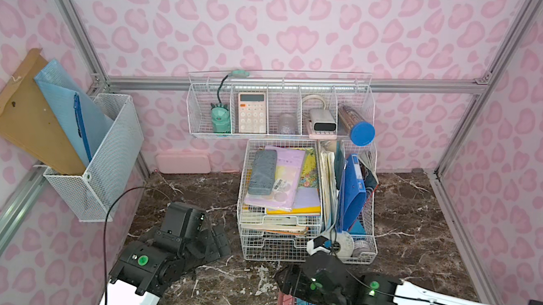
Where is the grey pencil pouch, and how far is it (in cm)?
(264, 168), 89.6 cm
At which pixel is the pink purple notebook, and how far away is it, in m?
(290, 161), 0.953 m
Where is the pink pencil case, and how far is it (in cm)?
(165, 163), 120.3 cm
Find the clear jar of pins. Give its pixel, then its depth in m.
(360, 247), 0.948 m
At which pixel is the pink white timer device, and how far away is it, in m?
(323, 126), 0.906 m
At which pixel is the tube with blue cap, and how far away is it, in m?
(362, 133), 0.848 m
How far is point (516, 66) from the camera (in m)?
0.87
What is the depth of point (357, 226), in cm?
104.4
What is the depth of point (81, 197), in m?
0.74
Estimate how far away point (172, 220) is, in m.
0.51
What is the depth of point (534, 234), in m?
0.84
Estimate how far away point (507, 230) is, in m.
0.93
